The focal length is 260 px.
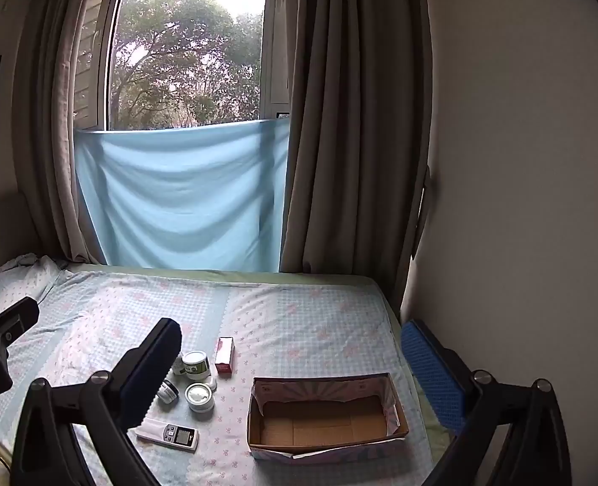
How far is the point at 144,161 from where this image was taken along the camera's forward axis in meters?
1.063

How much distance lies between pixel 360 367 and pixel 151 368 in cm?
69.5

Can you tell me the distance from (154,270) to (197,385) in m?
0.666

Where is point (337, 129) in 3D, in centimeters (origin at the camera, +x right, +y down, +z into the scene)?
(14.4, -41.1, 87.5)

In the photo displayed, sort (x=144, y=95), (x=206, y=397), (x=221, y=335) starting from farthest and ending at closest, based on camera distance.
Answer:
(x=144, y=95), (x=221, y=335), (x=206, y=397)

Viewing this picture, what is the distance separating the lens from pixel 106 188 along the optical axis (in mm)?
1090

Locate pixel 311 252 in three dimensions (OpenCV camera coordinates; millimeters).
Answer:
(53, 42, 1087)

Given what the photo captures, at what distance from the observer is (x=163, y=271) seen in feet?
3.378

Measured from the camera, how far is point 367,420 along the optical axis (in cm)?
50.2

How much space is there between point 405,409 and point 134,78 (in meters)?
1.716

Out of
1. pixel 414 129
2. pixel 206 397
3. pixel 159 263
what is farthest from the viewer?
pixel 159 263

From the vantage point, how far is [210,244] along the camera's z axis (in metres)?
1.262

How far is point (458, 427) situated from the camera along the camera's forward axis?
0.058m

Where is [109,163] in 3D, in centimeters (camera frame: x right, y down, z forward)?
(-97.7, -41.9, 104.0)

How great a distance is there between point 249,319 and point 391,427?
0.558 meters

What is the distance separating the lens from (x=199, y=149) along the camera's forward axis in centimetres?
107.2

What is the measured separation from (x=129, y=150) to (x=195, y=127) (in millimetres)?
378

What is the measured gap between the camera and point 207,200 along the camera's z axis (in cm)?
117.1

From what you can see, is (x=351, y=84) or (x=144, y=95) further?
(x=144, y=95)

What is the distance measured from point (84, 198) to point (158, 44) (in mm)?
911

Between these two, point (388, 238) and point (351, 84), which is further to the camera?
point (388, 238)

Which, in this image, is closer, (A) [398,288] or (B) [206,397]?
(B) [206,397]

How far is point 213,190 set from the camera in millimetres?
1155
